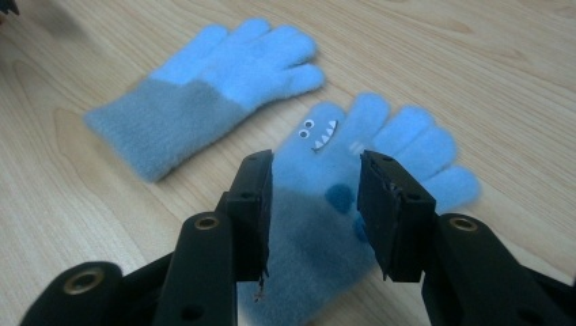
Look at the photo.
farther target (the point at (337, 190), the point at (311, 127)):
the point at (311, 127)
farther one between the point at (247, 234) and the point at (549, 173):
the point at (549, 173)
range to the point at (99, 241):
14.0 cm
